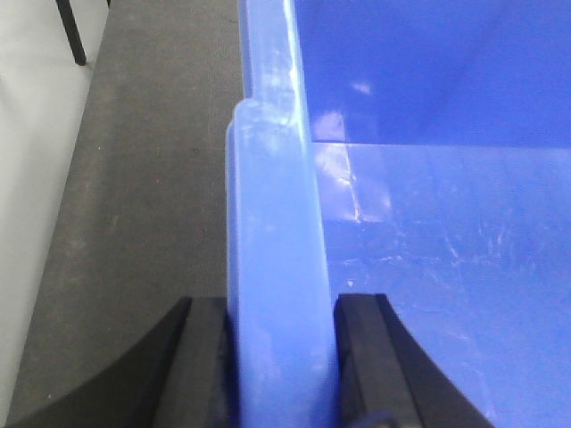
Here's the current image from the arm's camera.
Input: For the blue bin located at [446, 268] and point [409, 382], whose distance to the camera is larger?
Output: the blue bin located at [446, 268]
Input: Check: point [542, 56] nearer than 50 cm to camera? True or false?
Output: true
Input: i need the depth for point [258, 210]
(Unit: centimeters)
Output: 10.4 cm
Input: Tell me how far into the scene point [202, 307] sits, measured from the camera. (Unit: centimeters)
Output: 9.6 cm
